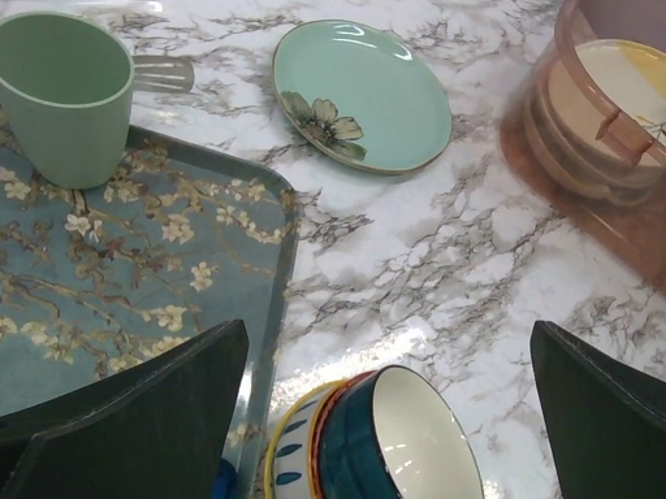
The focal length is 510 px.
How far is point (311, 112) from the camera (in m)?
0.506
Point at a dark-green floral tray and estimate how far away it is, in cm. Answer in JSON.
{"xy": [109, 274], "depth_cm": 36.8}
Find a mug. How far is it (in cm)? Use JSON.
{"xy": [60, 73], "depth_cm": 34.6}
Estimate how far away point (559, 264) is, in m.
0.581
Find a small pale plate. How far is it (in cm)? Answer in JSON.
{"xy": [360, 96], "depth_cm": 54.8}
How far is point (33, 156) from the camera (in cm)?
34.8
